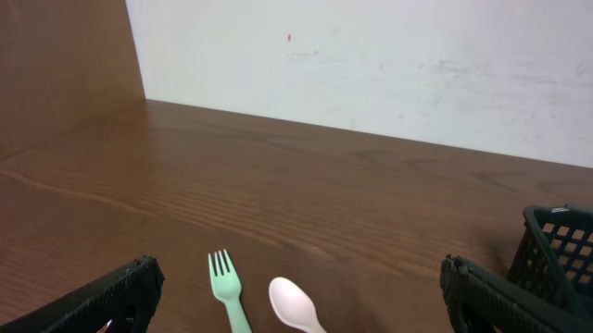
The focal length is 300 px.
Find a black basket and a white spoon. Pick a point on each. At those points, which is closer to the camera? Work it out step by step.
Black basket: pixel (550, 271), depth ~ 20.9 cm
White spoon: pixel (293, 305), depth ~ 26.7 cm
Depths: 20.9 < 26.7
Answer: black basket
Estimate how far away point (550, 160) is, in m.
0.543
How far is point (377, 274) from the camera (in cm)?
30.7
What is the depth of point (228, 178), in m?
0.442
